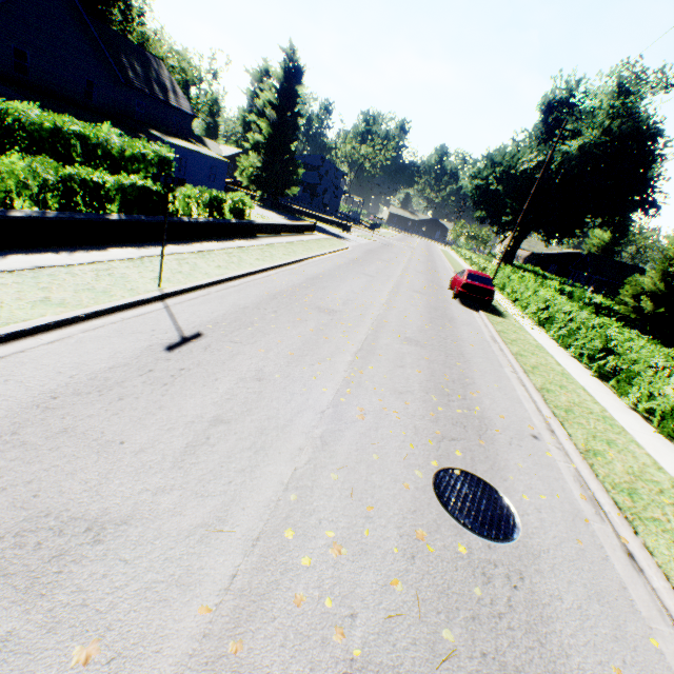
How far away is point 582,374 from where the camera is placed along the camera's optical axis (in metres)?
11.3

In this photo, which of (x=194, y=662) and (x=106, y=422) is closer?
(x=194, y=662)

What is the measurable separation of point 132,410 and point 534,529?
17.2 ft

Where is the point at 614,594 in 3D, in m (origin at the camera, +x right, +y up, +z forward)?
(3.06, -2.84, 3.72)

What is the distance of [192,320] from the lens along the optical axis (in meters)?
6.88

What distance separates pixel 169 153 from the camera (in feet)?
42.3

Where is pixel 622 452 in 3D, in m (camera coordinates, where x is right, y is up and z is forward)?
(5.74, -2.31, 6.76)

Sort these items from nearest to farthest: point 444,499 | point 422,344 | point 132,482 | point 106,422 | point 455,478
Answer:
point 132,482 → point 106,422 → point 444,499 → point 455,478 → point 422,344

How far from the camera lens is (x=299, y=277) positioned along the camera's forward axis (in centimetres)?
1282

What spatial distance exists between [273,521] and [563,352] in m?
14.3

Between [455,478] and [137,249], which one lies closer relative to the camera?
[455,478]

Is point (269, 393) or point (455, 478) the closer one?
point (455, 478)

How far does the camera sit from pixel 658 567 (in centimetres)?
412

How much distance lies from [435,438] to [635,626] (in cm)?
281

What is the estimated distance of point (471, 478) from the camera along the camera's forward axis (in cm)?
481

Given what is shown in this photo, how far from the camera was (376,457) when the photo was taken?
15.2ft

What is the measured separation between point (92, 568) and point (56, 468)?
3.76ft

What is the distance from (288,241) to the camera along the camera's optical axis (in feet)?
63.6

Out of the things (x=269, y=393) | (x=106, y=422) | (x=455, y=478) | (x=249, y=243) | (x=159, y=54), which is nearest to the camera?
(x=106, y=422)

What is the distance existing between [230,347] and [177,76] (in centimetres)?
5672

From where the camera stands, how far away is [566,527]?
4.47m

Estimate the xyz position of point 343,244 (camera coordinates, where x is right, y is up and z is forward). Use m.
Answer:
(0.53, 7.07, 25.86)

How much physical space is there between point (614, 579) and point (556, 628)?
136 cm
